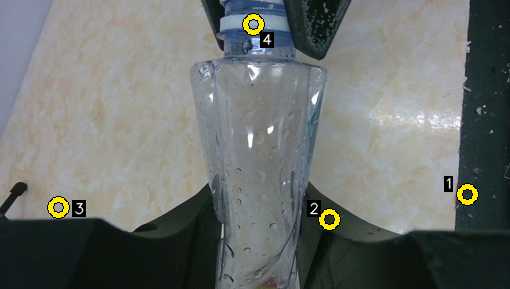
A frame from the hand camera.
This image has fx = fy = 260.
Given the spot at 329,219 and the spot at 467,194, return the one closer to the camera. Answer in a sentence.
The nearer one is the spot at 329,219.
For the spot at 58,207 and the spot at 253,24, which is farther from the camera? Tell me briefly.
Farther: the spot at 58,207
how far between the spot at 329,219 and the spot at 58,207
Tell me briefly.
Around 43.8 centimeters.
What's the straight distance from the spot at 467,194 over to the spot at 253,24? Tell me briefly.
21.7 centimeters or so.
